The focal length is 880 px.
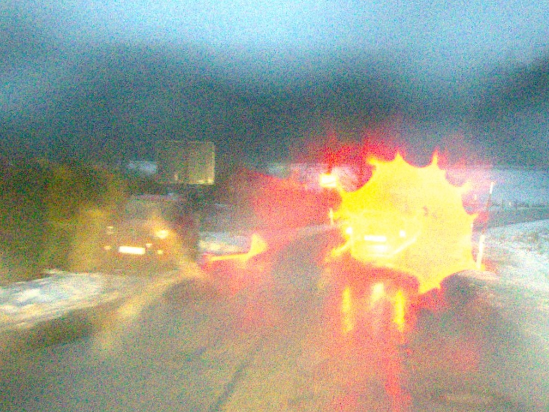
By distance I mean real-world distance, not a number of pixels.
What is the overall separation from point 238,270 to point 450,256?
6993 mm

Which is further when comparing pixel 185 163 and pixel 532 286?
pixel 185 163

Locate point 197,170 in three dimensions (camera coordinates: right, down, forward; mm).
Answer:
(-2412, -1059, 27920)

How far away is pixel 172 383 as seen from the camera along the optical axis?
24.6 ft

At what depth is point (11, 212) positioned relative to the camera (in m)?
15.1

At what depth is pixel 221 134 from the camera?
27801 millimetres

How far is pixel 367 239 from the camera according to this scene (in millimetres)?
20500

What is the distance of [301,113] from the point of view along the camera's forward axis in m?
48.9

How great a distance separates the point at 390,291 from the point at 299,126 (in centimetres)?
2945

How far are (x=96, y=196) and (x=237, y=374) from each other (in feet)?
39.8

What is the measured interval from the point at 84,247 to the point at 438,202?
32.1 ft

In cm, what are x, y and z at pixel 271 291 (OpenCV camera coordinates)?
(-5, 146, 1588)

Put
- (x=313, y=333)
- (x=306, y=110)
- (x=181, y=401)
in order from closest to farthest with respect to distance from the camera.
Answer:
(x=181, y=401), (x=313, y=333), (x=306, y=110)

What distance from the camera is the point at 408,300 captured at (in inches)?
798

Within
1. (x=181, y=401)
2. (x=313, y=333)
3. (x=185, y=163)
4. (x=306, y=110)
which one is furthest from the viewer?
(x=306, y=110)

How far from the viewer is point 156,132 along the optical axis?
27.7 metres

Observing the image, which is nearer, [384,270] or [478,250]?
[384,270]

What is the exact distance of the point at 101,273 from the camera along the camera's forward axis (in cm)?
1743

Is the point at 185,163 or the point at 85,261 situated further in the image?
the point at 185,163

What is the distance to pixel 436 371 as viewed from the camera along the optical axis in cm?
842

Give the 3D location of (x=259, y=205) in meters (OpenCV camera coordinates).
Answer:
(-0.99, -0.04, 61.77)

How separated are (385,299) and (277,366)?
1208 cm

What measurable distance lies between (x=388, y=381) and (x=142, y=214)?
39.6 feet
